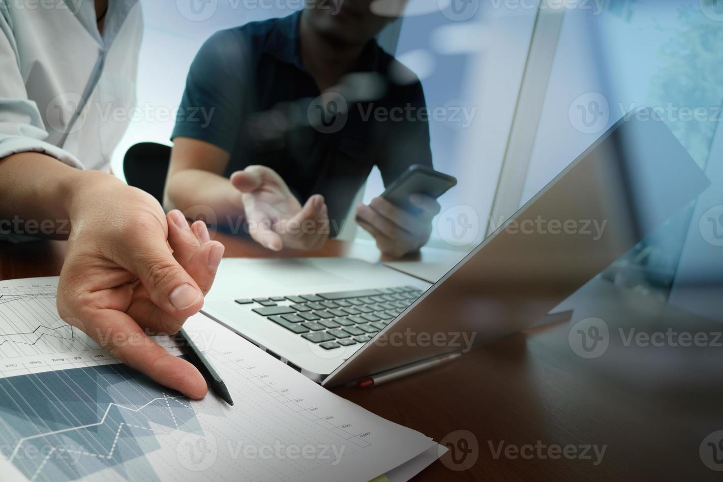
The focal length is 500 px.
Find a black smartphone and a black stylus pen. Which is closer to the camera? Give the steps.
Black smartphone: pixel (418, 186), depth ~ 72.8 cm
Black stylus pen: pixel (202, 365), depth ~ 30.5 cm
Depths: 30.5 < 72.8
Answer: black stylus pen
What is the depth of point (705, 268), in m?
0.99
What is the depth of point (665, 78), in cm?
106.4
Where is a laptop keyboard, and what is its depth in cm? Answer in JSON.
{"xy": [336, 314], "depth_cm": 43.5}
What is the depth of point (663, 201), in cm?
44.3
